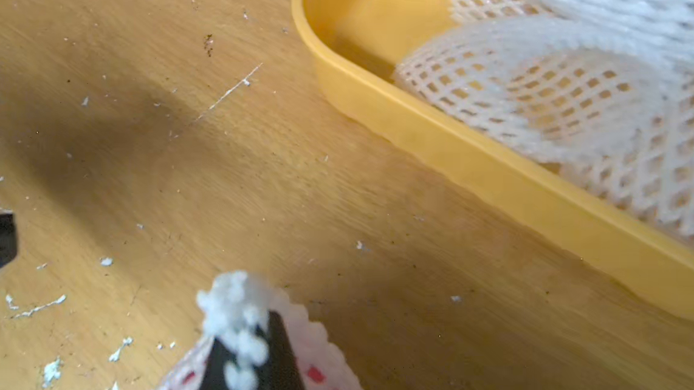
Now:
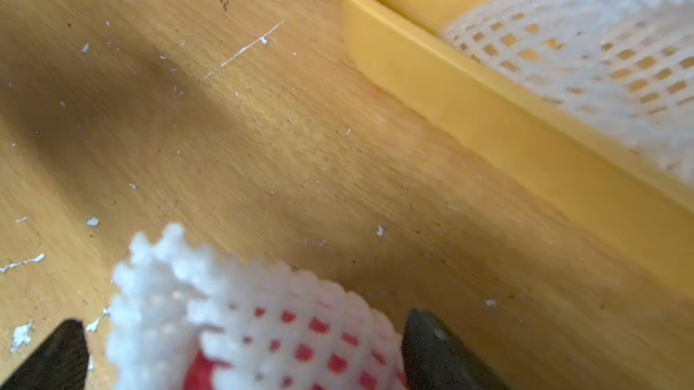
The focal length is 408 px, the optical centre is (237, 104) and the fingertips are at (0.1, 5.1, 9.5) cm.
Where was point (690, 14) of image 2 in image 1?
[572, 56]
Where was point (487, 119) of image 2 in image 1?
[437, 144]
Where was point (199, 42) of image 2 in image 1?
[189, 88]
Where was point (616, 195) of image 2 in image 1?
[541, 201]
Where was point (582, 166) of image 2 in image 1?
[513, 180]
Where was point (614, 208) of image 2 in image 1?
[544, 211]
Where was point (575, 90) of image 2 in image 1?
[496, 120]
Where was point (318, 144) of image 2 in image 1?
[300, 173]
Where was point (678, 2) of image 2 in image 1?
[559, 50]
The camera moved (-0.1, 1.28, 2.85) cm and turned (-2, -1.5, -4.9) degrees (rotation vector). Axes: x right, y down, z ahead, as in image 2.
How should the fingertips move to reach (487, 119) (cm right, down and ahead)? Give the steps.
Same point in image 1: (437, 144)
Lens distortion: small
With the camera's turn undone = (437, 144) rotated by (2, 1.5, 4.9) degrees = (446, 148)
Disparity in x = 446 − 487 = -41 px
Pixels from centre = 446 − 237 = 209 px
Depth = (focal length × move right − pixels from centre × move ahead) / disparity = (408 × (-0.1) − 209 × 2.85) / (-41) = (-40.8 − 595.65) / (-41) = -636.45 / (-41) = 15.5 cm
Right of the camera = (x − centre x) × depth / focal length = (487 − 237) × 15.5 / 408 = 9.5 cm
Down from the camera = (y − centre y) × depth / focal length = (119 − 104) × 15.5 / 408 = 0.6 cm
Offset = (right, down, depth) − fingertips = (9.5, 0.6, 15.5) − (0.1, 5.1, 9.5) = (9.4, -4.5, 6.0) cm
Between the fingers? no
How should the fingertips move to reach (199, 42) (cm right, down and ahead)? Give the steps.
Same point in image 1: (189, 88)
Lens distortion: small, but non-square pixels can throw off triangulation
Depth ≈ 24.7 cm
Right of the camera ≈ -2.3 cm
Down from the camera ≈ -3.5 cm
Offset = (right, down, depth) − fingertips = (-2.3, -3.5, 24.7) − (0.1, 5.1, 9.5) = (-2.4, -8.6, 15.2) cm
Between the fingers? no
